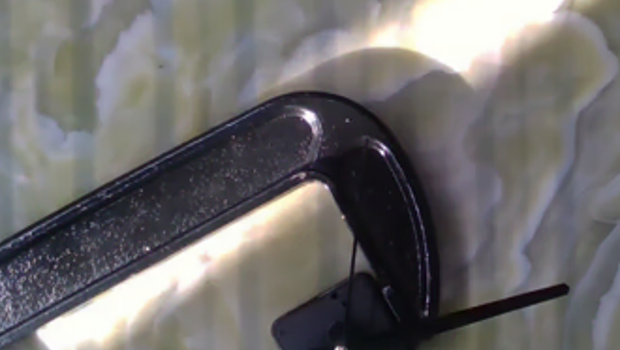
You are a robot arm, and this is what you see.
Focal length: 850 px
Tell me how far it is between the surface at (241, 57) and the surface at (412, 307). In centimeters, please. 15 cm
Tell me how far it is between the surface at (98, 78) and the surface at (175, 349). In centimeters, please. 14 cm
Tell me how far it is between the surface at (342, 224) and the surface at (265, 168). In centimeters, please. 5 cm
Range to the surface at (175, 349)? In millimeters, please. 424 mm
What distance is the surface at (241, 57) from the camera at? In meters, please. 0.42 m
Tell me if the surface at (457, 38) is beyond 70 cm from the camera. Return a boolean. false
